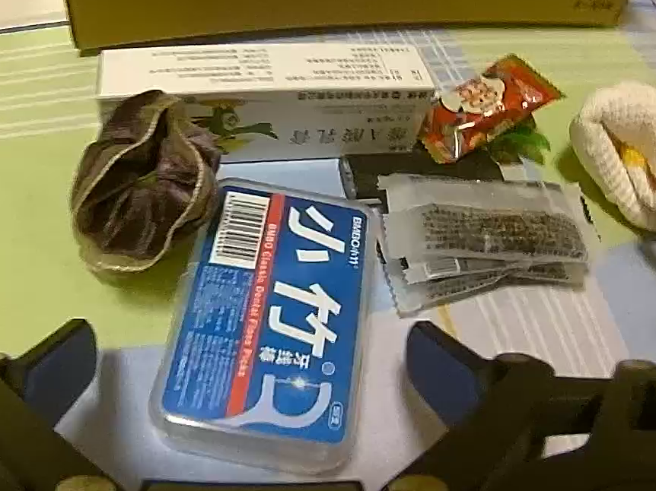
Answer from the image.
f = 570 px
Looking from the camera, where would a wedge on the shiny red snack sachet located at <483, 104> stop it from drifting sideways into the crumpled dark fabric pouch, right or left?
Answer:
left
If the goal is to get the crumpled dark fabric pouch nearer the photo's vertical midline, should I tap its left or right side?
Answer:
left
Compared with panning right, does panning the camera left carry more or less chance of the shiny red snack sachet located at <483, 104> blocking the middle of the view?
Answer:
less
